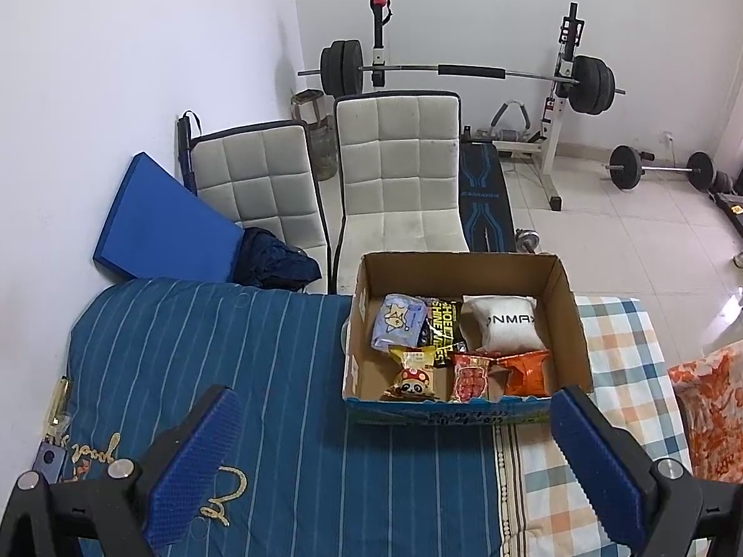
(1) Does dragging the orange bag @ (525, 369) leftward take it away from the middle of the image?
[A] no
[B] yes
Solution: A
(2) Is there more horizontal room between the orange bag @ (525, 369) and the left edge of the photo than between it and the right edge?
[A] yes
[B] no
Solution: A
